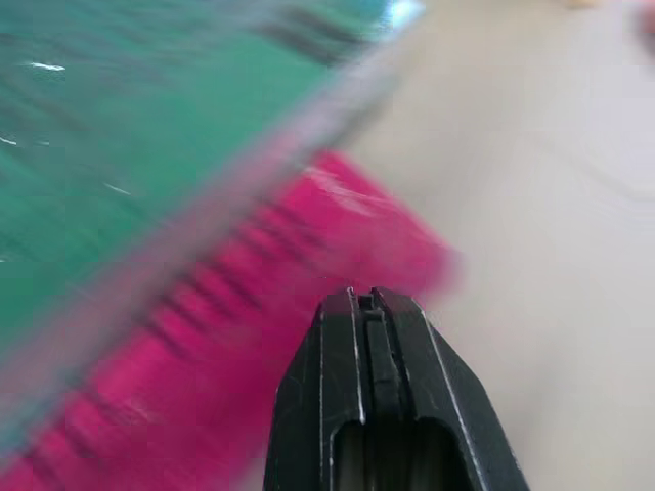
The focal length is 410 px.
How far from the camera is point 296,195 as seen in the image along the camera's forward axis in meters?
0.15

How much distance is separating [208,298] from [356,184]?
69 mm

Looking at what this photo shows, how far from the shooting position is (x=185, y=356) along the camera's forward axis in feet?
0.37

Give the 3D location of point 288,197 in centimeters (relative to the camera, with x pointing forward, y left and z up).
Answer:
(14.5, 1.2, 1.7)

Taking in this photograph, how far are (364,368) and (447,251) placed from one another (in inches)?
3.52

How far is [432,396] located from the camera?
0.06 m

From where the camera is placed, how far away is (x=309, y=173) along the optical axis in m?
0.15

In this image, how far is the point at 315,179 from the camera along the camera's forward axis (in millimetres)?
151

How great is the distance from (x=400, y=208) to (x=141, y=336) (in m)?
0.10

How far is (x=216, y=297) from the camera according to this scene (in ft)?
0.40

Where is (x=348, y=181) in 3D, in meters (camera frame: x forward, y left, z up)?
(0.153, -0.010, 0.024)

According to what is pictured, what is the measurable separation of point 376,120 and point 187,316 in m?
0.12

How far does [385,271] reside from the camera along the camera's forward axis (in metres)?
0.13

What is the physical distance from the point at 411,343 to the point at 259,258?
2.87 inches

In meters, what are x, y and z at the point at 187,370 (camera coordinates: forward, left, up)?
(0.110, 0.037, -0.034)

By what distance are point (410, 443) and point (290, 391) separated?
0.78 inches

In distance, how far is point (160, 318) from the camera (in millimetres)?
117

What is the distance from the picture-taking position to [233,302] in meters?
0.12
